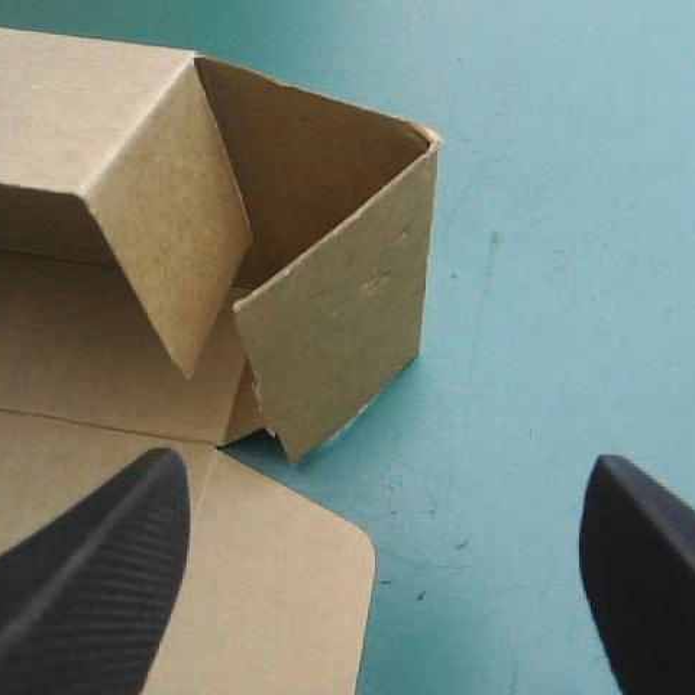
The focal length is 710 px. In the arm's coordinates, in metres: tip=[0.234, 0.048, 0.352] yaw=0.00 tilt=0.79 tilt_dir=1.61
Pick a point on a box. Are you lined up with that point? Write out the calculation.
Box: pixel (100, 317)
Going straight down, the gripper lands at: (397, 593)
Offset right in the picture ≈ -0.176 m
Offset up in the picture ≈ 0.148 m
Picture right, in the arm's axes = (cos(yaw), sin(yaw)) = (cos(0.00), sin(0.00)) = (1.000, 0.000)
Picture up, in the arm's axes = (-sin(yaw), cos(yaw)) = (0.000, 1.000)
Move = offset right × picture right + offset up × picture up = -0.176 × (1.000, 0.000) + 0.148 × (0.000, 1.000) = (-0.176, 0.148) m
New position = tip + move = (0.234, 0.048) + (-0.176, 0.148) = (0.058, 0.196) m
Length of the move = √((-0.176)² + 0.148²) = 0.230 m
Lined up (within 0.02 m)? 0.230 ≥ 0.02, so no
